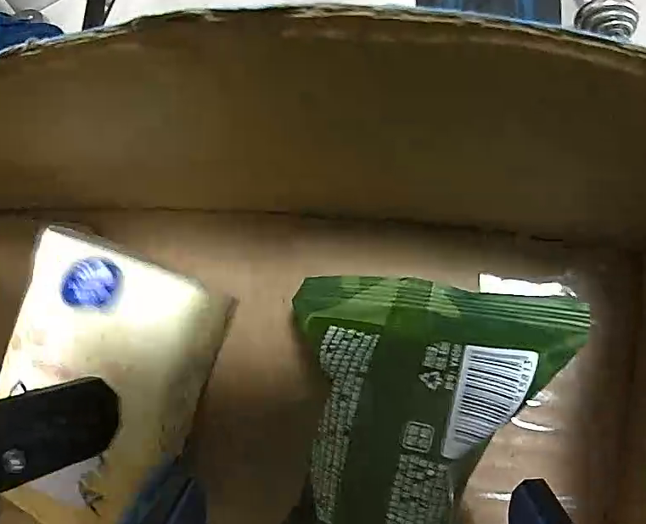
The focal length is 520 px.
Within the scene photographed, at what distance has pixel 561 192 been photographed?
12.6 cm

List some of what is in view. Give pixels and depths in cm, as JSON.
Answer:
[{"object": "green pack", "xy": [419, 444], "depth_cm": 11.1}]

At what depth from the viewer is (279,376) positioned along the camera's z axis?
171mm

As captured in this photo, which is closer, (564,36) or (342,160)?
(564,36)

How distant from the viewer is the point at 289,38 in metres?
0.083

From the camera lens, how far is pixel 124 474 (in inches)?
5.26

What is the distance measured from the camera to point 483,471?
15.3 cm

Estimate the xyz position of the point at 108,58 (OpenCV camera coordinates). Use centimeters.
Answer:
(-4.1, -4.0, 9.0)

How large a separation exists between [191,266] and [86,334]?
53 millimetres

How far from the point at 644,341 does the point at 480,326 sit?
0.224ft

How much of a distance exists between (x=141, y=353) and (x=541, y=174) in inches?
4.50

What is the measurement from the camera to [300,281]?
0.176 metres

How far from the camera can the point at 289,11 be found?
0.254 feet

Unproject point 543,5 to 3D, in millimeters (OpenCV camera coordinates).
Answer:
(403, -507, 852)

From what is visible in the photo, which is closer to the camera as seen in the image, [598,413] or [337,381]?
[337,381]

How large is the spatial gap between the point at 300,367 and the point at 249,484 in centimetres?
4.6

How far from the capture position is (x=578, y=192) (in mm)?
123

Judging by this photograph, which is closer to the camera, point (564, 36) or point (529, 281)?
point (564, 36)
